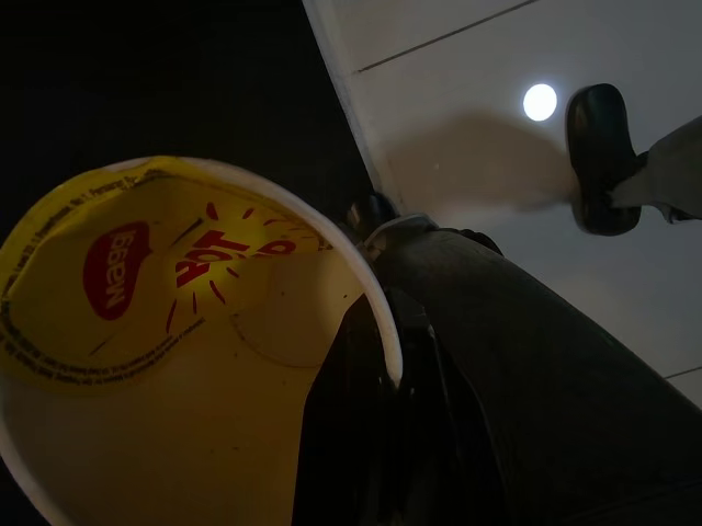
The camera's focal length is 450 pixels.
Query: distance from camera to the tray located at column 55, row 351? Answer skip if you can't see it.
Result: skip
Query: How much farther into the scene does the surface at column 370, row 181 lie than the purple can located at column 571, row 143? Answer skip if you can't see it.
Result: skip
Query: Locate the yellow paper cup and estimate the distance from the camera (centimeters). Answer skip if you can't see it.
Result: column 166, row 363, 12.3 cm
